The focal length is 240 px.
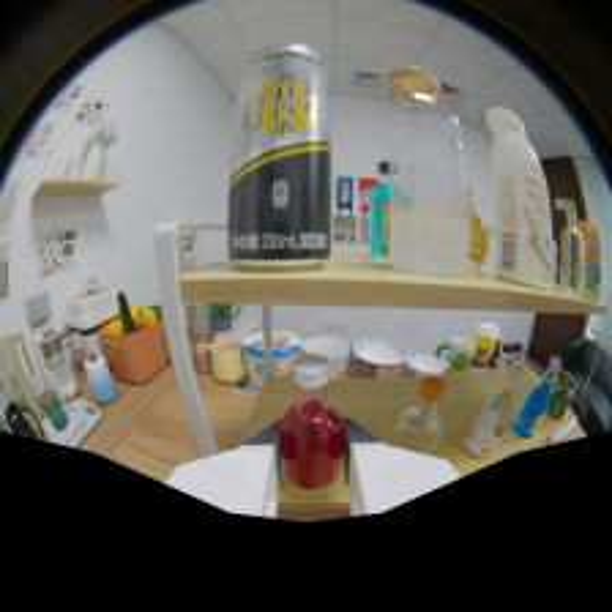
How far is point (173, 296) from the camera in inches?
3.68

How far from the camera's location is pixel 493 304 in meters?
0.089

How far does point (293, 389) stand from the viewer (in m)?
0.297

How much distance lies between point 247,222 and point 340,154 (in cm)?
198.7

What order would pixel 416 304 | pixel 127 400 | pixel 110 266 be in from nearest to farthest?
pixel 416 304
pixel 127 400
pixel 110 266

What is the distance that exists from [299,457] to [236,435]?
35.8cm

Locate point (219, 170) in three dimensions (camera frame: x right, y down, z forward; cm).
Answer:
(-70.5, -112.2, 162.8)

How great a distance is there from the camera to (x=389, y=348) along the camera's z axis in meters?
0.613

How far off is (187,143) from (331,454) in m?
1.656

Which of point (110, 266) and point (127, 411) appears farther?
point (110, 266)

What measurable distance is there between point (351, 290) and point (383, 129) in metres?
2.213

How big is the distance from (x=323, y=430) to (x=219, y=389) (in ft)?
1.671

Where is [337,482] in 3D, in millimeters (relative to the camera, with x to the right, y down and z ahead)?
(26, 145, 158)

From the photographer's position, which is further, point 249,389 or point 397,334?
point 397,334

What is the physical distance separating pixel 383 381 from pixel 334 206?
1.715 meters

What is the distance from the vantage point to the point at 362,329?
200.7 cm

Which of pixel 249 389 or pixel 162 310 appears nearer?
pixel 162 310

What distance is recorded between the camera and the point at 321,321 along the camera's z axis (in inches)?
79.07

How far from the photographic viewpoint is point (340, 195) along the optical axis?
1738mm

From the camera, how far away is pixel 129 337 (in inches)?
17.76

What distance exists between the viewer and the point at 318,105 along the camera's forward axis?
0.089 meters

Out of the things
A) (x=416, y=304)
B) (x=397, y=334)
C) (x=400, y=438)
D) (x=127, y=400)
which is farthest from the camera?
(x=397, y=334)

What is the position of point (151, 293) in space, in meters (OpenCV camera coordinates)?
(-0.780, -0.071, 1.024)
